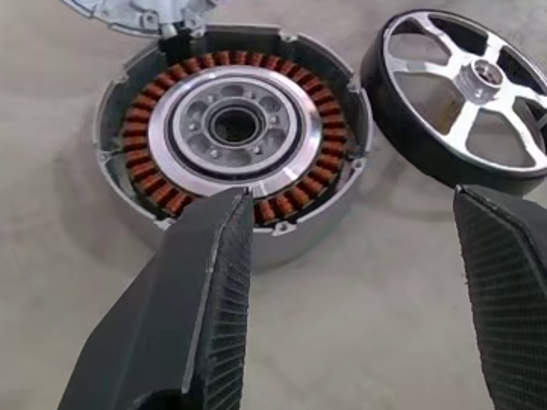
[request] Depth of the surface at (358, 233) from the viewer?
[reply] Close to 21.1 cm.
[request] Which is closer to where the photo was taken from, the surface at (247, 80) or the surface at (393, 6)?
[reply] The surface at (247, 80) is the nearer one.
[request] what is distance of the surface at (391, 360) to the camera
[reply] 18.9 cm.
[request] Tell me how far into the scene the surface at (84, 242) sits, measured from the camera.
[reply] About 20.4 cm from the camera.
